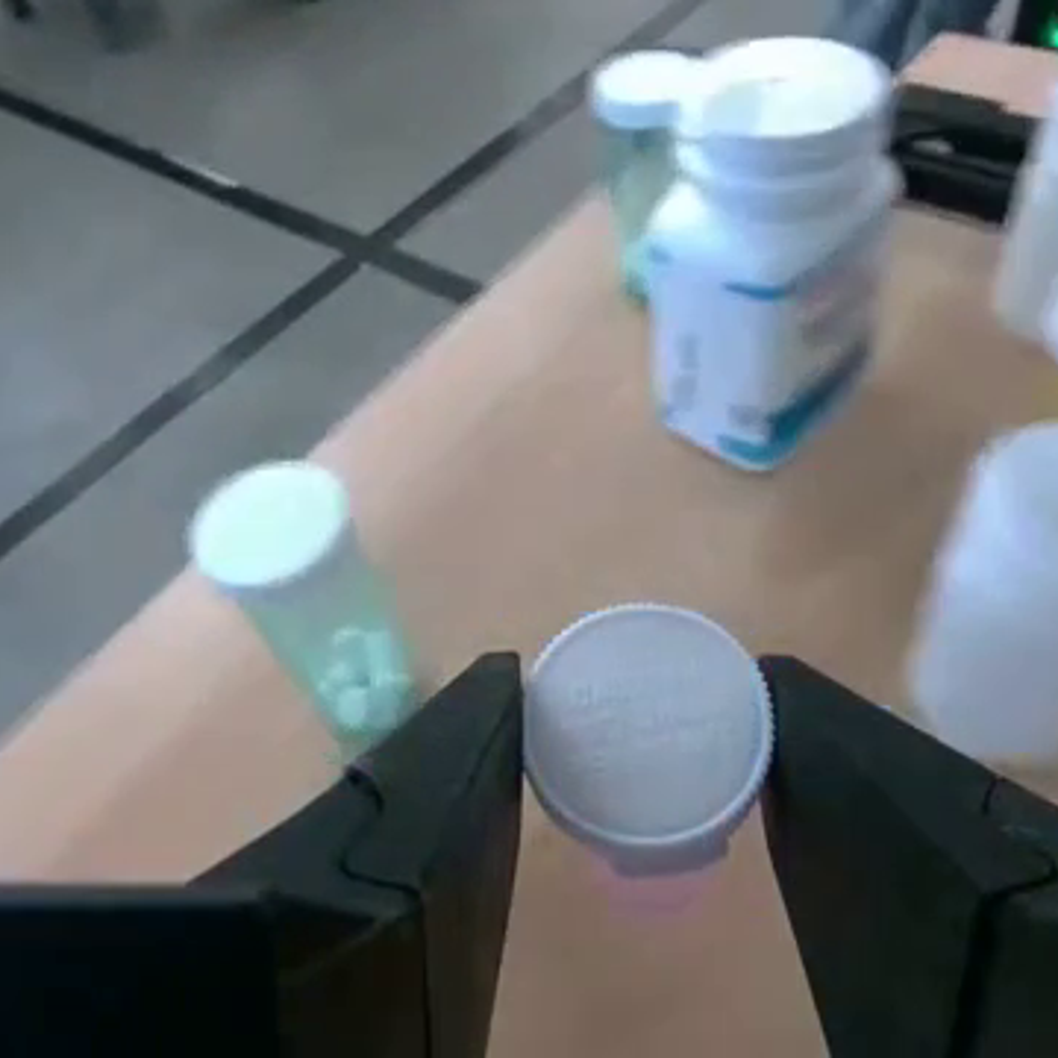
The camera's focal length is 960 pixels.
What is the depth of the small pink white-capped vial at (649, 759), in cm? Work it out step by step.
True size ≈ 2.8 cm
Opposite edges: (649, 603), (649, 874)
Size in pixels = 874 - 603 = 271 px
Depth = focal length * true size / size in pixels = 960 * 2.8 / 271 = 9.9 cm
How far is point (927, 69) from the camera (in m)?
0.61
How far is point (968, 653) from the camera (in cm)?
16.4
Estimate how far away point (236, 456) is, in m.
1.67
